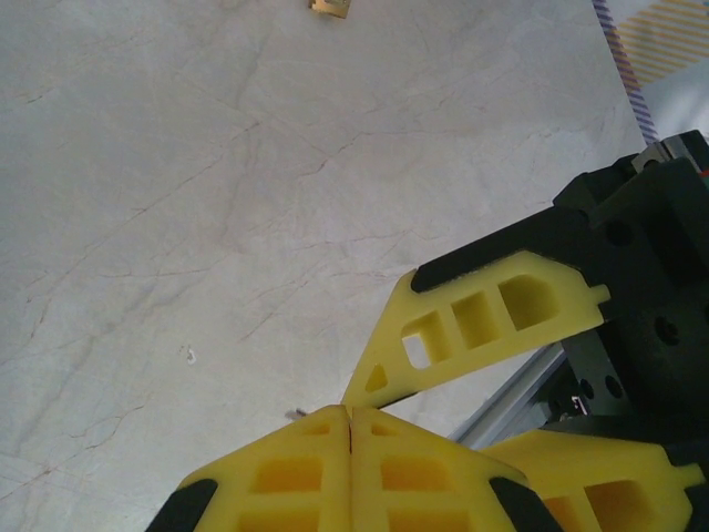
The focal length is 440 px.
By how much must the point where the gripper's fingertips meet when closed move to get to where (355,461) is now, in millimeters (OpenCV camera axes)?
(0, -5, -25)

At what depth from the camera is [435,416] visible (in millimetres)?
344

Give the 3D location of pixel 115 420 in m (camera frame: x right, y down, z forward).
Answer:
(-0.129, 0.085, 0.240)

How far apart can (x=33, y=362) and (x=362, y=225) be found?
8.69 inches

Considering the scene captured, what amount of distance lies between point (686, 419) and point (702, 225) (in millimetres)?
45

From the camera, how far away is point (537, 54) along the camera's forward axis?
0.46 metres

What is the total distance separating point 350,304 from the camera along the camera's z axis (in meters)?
0.32

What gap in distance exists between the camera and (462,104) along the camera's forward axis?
397 millimetres

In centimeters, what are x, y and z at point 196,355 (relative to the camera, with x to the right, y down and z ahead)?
(-9.2, 5.3, 26.4)

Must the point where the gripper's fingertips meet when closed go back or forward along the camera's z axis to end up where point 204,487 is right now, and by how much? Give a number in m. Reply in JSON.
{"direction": "back", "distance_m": 0.032}

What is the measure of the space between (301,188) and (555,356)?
292 millimetres

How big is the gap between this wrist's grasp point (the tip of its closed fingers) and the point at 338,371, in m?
0.22

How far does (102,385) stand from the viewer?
0.782 feet

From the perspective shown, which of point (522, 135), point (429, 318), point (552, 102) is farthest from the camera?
point (552, 102)

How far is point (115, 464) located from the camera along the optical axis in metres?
0.24

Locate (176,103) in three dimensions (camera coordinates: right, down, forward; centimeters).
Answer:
(-10.9, -10.4, 27.4)

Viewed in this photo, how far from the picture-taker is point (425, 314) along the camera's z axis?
0.321ft

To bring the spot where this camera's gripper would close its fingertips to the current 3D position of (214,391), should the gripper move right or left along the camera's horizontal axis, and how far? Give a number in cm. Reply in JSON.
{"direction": "left", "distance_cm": 8.3}

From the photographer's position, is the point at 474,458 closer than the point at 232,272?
Yes

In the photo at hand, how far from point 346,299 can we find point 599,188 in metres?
0.22

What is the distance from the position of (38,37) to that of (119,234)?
0.12m

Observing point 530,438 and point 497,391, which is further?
point 497,391

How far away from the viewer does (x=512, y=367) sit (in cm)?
39.1

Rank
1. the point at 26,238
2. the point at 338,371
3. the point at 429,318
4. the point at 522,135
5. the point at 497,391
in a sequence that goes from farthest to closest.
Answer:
the point at 522,135 → the point at 497,391 → the point at 338,371 → the point at 26,238 → the point at 429,318

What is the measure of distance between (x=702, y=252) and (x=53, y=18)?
32.0 centimetres

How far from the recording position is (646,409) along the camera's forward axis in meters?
0.12
